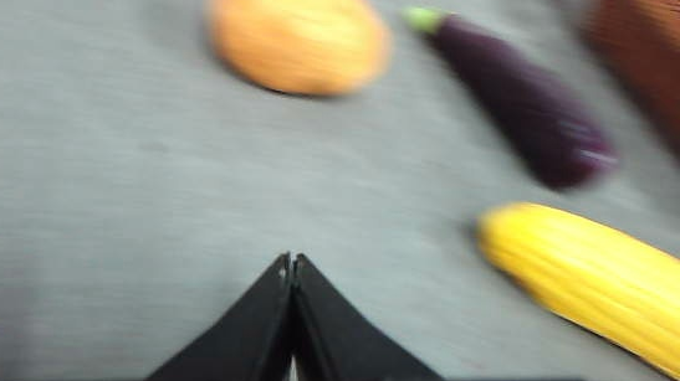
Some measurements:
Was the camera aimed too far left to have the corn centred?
yes
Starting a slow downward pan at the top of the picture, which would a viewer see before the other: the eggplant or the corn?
the eggplant
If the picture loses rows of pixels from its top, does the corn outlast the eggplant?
yes
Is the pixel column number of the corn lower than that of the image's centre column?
no
